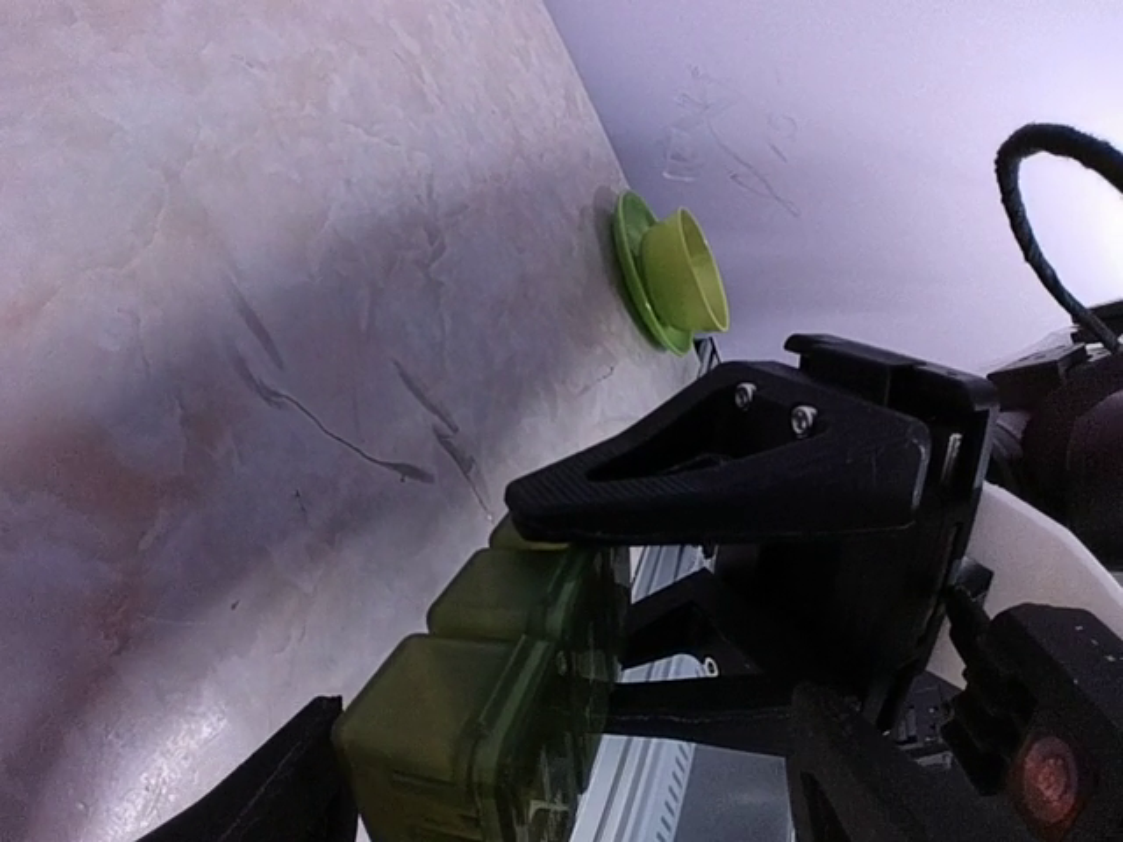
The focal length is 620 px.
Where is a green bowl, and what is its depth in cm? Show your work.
Location: (679, 267)
Opposite edges: (662, 220), (699, 330)
Apparent size = √((699 - 662)² + (330 - 220)²) = 116 px
Real size ≈ 9.3 cm
Depth = focal length × real size / apparent size = 620 × 9.3 / 116 = 49.7 cm
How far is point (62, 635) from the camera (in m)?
0.097
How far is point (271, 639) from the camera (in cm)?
14.7
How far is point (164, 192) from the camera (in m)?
0.144
